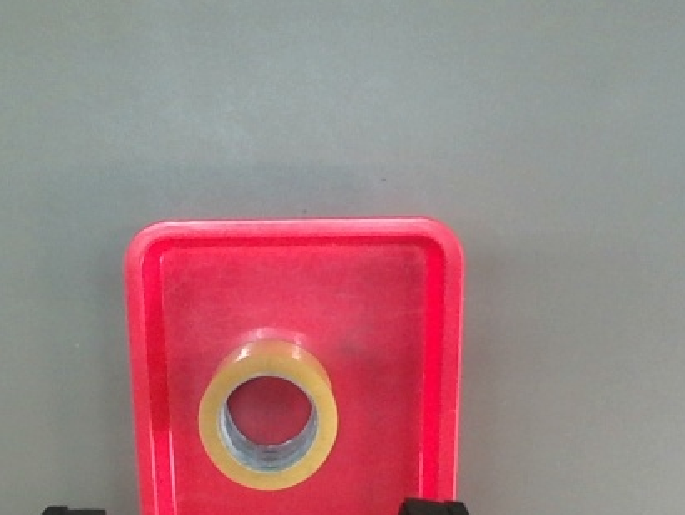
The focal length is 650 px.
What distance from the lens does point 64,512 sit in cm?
19.7

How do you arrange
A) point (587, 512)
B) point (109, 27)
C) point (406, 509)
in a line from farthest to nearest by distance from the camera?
point (587, 512) > point (109, 27) > point (406, 509)

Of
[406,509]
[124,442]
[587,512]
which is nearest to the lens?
[406,509]

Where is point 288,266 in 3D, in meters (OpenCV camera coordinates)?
(-0.045, 0.008, 0.532)

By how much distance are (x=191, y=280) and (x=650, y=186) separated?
38.2 centimetres

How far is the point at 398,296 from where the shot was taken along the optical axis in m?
0.542

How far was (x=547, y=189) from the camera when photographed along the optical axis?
541 millimetres

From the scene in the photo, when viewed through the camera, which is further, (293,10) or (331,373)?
(331,373)

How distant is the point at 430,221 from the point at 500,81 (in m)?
0.124

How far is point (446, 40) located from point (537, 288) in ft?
0.693

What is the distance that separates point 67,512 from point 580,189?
465mm

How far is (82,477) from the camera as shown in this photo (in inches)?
21.30

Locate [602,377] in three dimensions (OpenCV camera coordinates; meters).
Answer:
(0.222, 0.103, 0.562)

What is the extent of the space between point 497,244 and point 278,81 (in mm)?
220

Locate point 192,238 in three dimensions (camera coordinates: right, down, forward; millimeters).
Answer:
(-118, -15, 505)

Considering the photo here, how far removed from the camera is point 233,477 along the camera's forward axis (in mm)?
501

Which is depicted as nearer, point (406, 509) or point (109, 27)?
point (406, 509)

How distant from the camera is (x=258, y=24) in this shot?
20.12 inches

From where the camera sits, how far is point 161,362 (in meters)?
0.527

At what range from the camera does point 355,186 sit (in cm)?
53.0

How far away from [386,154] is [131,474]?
0.350 meters

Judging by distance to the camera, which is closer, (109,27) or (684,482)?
(109,27)

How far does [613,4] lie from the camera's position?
1.734 ft
